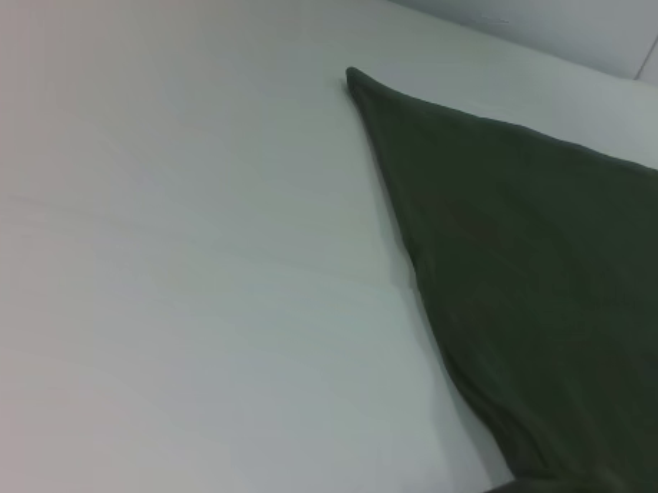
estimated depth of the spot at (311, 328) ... 33.2 cm
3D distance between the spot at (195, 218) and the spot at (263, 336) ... 8.1 cm
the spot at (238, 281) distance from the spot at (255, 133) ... 15.6 cm
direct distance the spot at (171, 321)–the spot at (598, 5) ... 77.7 cm
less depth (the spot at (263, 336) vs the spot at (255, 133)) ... The spot at (263, 336)
